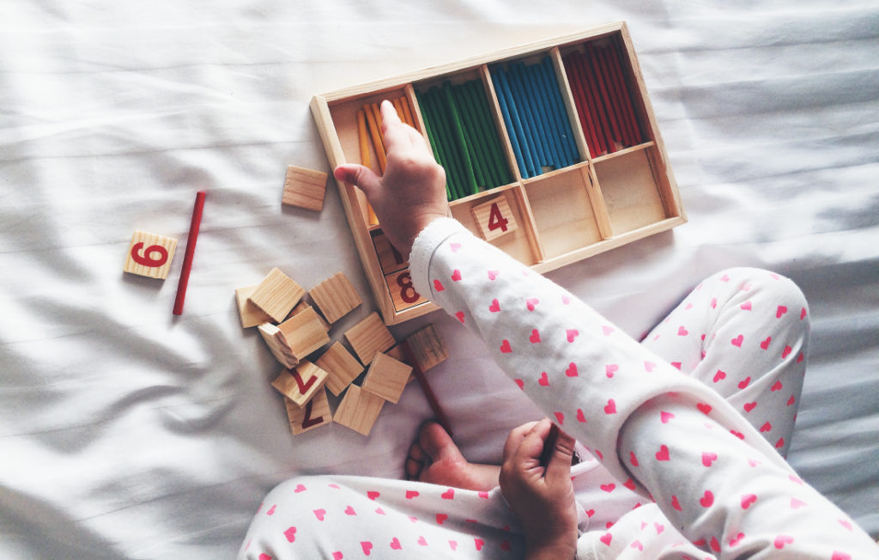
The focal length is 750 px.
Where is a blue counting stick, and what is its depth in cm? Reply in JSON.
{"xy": [508, 121], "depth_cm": 51.3}
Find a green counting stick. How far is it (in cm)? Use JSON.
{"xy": [460, 139], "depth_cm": 50.5}
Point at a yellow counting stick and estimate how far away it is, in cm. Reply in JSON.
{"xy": [365, 156], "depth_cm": 50.1}
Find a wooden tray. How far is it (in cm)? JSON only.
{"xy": [530, 201], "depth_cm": 53.4}
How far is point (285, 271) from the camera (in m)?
0.517
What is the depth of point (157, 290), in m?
0.496
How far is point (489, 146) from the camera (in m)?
0.514
